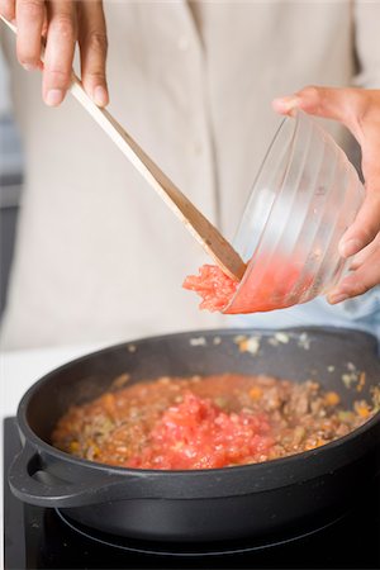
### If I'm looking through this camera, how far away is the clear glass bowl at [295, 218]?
37.0 inches

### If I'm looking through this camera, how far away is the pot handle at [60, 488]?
36.4 inches

